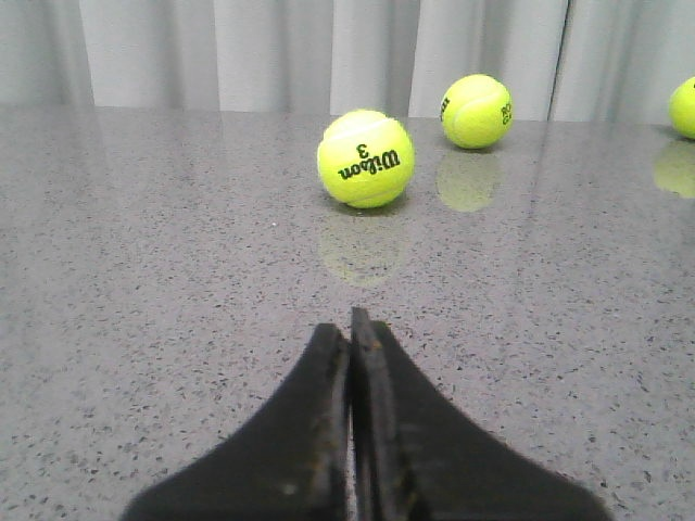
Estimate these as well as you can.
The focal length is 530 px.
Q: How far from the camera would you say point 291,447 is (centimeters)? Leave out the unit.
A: 7.0
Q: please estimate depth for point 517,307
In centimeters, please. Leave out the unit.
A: 27.0
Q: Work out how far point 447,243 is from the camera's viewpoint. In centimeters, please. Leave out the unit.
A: 33.6
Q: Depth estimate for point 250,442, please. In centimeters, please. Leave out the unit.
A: 7.2
